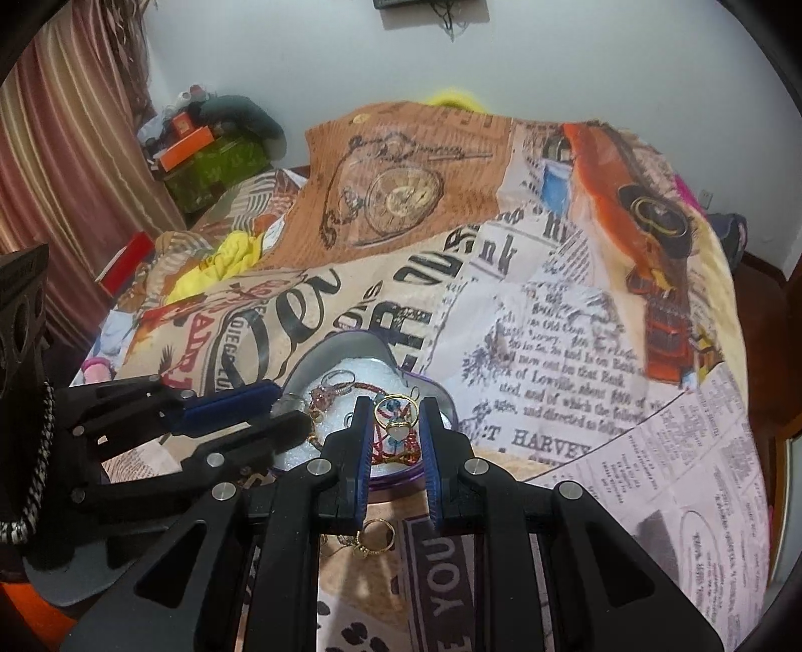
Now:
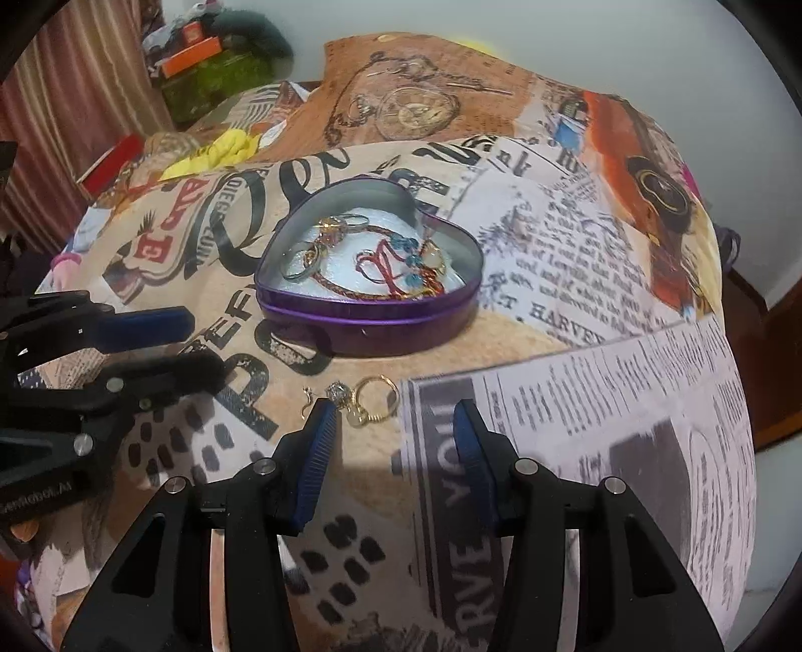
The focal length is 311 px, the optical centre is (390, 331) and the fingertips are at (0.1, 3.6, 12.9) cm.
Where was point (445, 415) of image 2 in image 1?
[434, 545]
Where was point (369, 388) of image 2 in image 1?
[370, 529]
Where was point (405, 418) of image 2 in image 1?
[401, 550]
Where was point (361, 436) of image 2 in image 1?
[366, 566]
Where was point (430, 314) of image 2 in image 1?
[411, 476]
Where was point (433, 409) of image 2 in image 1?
[424, 542]
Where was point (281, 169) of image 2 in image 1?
[277, 304]
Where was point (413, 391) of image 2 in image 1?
[406, 528]
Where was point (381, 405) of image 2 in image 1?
[381, 542]
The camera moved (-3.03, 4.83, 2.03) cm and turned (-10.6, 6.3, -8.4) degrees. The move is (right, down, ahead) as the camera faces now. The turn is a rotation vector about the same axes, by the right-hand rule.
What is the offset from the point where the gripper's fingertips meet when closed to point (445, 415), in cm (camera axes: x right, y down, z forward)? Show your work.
Same point in image 1: (434, 545)
Lens distortion: large, but it mostly cancels out here
With the camera's turn undone = (434, 545) rotated by (10.6, -6.3, 8.4) degrees = (372, 470)
Parallax in x = 372 - 445 = -73 px
Pixels from centre = 372 - 390 = -18 px
Depth = (focal length × move right - pixels from centre × move ahead) / parallax = (311 × (-3.03) - (-18) × 2.03) / (-73) = (-942.33 - (-36.54)) / (-73) = -905.79 / (-73) = 12.4 cm
Right of the camera ≈ 2.3 cm
Down from the camera ≈ 3.5 cm
From the fingertips = (right, down, depth) - fingertips = (2.3, 3.5, 12.4) - (0.1, 3.6, 12.9) = (2.2, -0.1, -0.5) cm
Is that point where the fingertips would close? maybe
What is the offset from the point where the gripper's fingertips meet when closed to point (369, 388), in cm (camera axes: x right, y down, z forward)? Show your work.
Same point in image 1: (370, 529)
Lens distortion: too large to triangulate
Depth ≈ 13.2 cm
Right of the camera = (x - centre x) × depth / focal length = (369 - 390) × 13.2 / 311 = -0.9 cm
Down from the camera = (y - centre y) × depth / focal length = (388 - 331) × 13.2 / 311 = 2.4 cm
From the fingertips = (right, down, depth) - fingertips = (-0.9, 2.4, 13.2) - (0.1, 3.6, 12.9) = (-1.0, -1.2, 0.3) cm
Is that point where the fingertips would close? maybe
